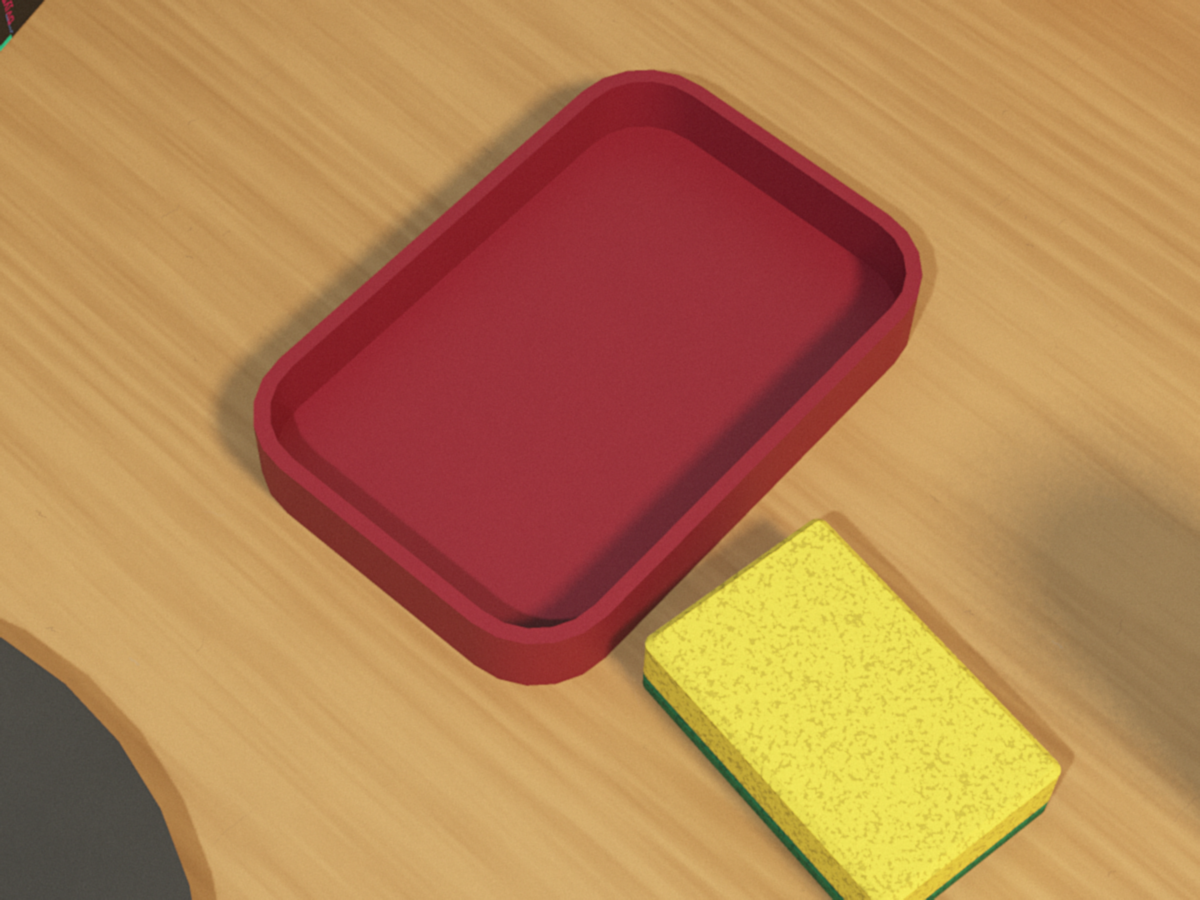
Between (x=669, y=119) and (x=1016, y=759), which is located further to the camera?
(x=669, y=119)

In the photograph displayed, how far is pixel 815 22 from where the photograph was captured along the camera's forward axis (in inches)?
30.62

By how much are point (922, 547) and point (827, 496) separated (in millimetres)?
29

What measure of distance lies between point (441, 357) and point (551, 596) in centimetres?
7.9

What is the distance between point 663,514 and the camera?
2.250 ft

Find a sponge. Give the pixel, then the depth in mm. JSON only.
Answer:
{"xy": [847, 723], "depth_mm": 631}

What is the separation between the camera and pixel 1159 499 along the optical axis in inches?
27.34

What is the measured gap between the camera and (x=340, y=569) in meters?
0.679

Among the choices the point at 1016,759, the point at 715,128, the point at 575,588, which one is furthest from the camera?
the point at 715,128

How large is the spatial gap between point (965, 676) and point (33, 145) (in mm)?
310

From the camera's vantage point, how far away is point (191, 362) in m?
0.711

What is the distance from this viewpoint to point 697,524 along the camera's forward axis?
66.1cm

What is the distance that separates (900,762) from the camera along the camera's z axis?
2.055ft

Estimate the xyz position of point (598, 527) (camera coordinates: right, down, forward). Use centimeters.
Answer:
(0.0, 2.0, 68.3)

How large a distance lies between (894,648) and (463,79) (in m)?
0.229

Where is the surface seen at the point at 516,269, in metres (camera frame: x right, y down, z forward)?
(-0.023, -0.050, 0.726)

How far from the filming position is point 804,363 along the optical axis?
711 mm
